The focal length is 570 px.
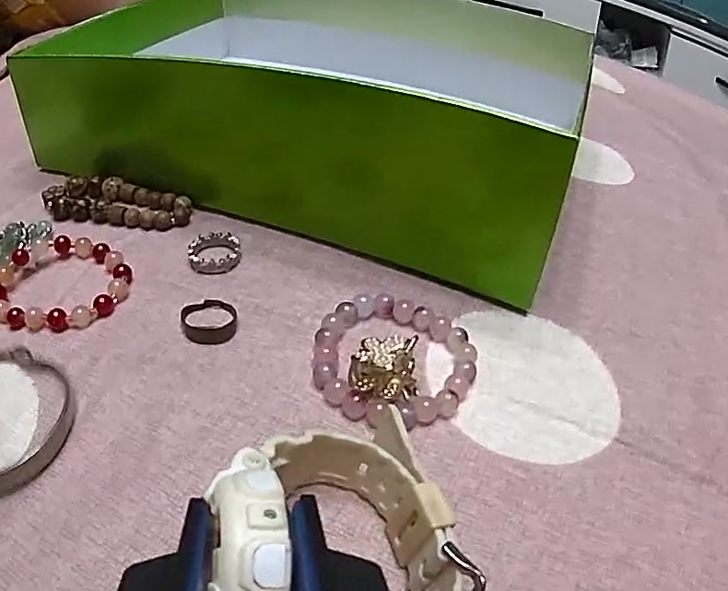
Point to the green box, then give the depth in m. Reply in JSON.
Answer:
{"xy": [308, 168], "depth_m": 0.218}

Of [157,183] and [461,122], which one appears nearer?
[461,122]

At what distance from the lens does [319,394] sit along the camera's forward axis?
0.179 m

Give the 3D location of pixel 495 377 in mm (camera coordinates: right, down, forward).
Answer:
(46, 27, 191)

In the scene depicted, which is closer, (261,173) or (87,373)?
(87,373)

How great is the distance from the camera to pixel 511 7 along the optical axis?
1.647m

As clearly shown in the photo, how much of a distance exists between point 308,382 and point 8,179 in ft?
0.763

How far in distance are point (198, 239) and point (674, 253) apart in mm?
234

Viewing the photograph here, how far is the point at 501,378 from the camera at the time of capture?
0.626 ft

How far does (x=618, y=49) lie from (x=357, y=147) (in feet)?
6.079

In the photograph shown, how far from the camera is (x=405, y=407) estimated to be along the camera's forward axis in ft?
0.565

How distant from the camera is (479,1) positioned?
167.3 centimetres

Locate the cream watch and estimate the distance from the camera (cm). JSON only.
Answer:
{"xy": [261, 573], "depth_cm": 9.4}

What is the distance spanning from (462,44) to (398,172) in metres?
0.203

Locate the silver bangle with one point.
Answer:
(45,448)

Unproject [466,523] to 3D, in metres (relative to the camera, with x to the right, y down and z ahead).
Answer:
(0.031, 0.062, 0.148)

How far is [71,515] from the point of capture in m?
0.136

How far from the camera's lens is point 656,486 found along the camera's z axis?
161 millimetres

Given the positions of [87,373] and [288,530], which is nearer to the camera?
[288,530]

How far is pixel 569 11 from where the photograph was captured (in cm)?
158.1
